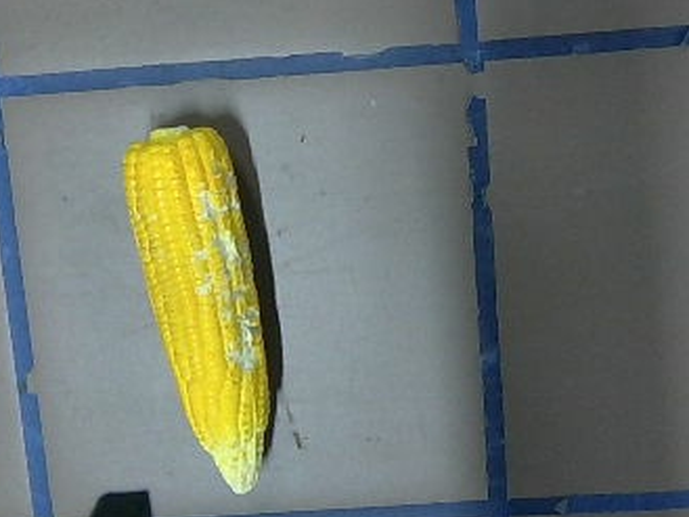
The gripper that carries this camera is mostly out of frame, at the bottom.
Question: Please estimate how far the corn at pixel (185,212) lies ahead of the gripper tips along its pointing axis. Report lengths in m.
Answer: 0.280m.

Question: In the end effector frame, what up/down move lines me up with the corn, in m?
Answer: Up: 0.005m.

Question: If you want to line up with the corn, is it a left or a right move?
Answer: Left.

